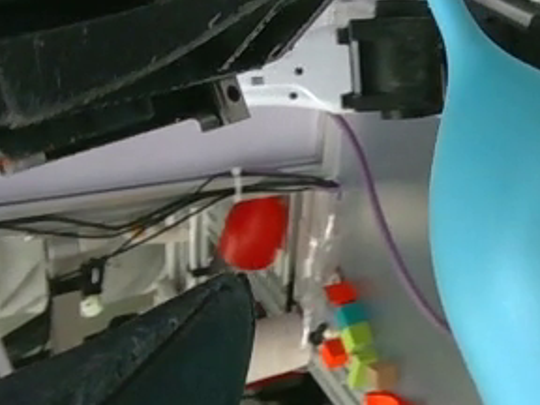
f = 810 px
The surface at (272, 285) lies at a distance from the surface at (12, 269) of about 37.7 centimetres.
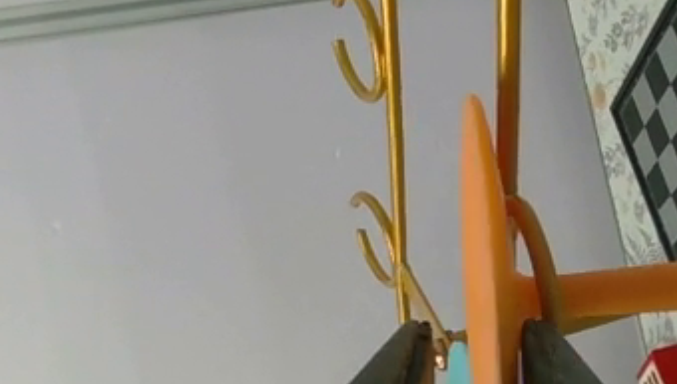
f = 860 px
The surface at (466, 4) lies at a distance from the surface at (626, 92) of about 30.0 centimetres.
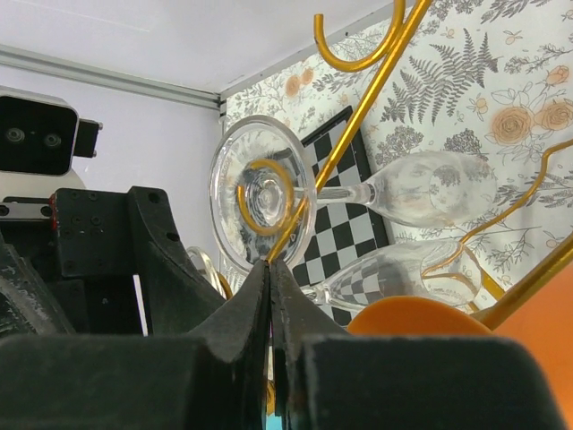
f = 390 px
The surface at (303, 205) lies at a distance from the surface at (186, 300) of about 6.6 centimetres.
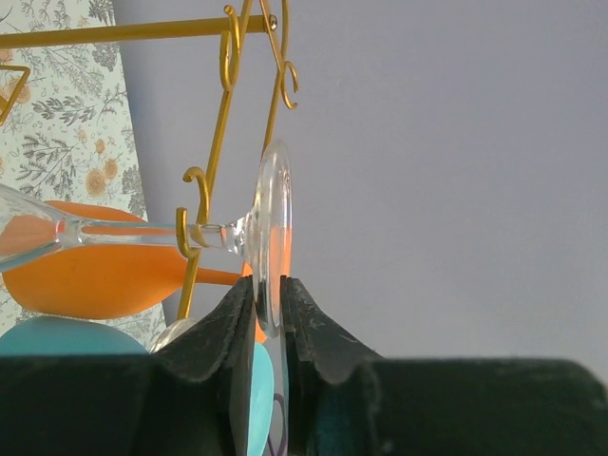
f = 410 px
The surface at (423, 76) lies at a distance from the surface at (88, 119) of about 46.5 centimetres.
